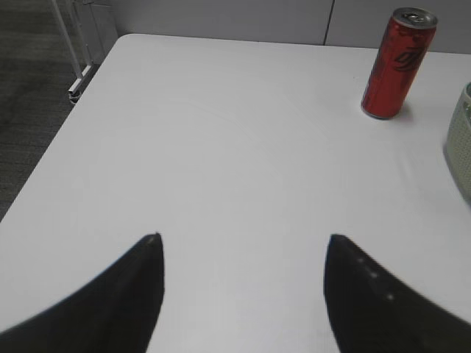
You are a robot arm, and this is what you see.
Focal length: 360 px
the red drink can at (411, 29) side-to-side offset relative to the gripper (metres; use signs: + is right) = +0.201
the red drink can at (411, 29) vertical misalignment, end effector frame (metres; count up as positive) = +0.074
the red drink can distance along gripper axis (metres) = 0.361
